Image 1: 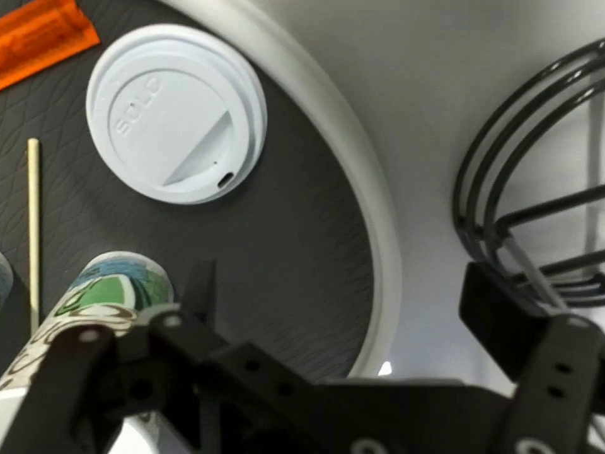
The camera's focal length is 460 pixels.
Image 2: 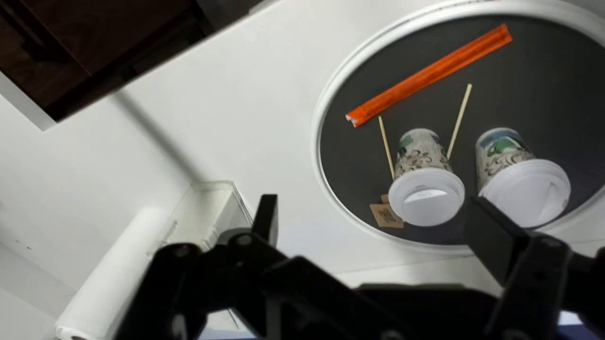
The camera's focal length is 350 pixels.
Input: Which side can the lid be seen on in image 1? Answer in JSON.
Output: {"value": "left"}
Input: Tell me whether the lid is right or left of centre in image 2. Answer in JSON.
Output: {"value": "right"}
